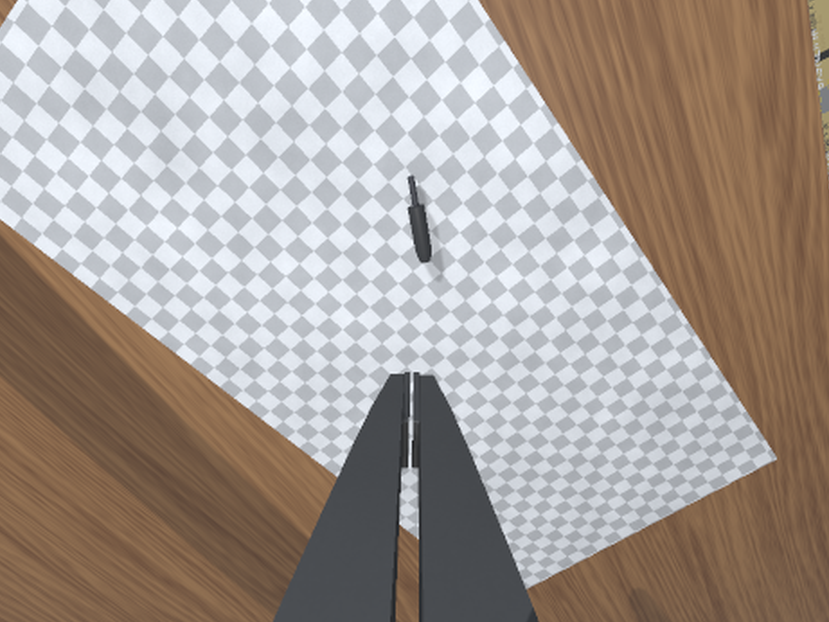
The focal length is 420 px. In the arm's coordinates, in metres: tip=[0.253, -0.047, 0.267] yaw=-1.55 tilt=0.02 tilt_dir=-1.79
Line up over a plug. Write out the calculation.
Plug: at (419, 225)
Where the gripper would land: (410, 234)
Gap right in the image ~ 0.005 m
Gap up in the image ~ 0.008 m
Image right, in the arm's axes = (cos(yaw), sin(yaw)) = (cos(-1.55), sin(-1.55)) = (0.021, -1.000)
Image up, in the arm's axes = (-sin(yaw), cos(yaw)) = (1.000, 0.021)
Move = gap right * image right + gap up * image up = 0.005 * (0.021, -1.000) + 0.008 * (1.000, 0.021) = (0.008, -0.005) m
Goal = tip + move = (0.253, -0.047) + (0.008, -0.005) = (0.261, -0.052) m
Distance to move = sqrt(0.008**2 + (-0.005)**2) = 0.009 m
Already lined up (within 0.02 m)? 0.009 < 0.02, so yes
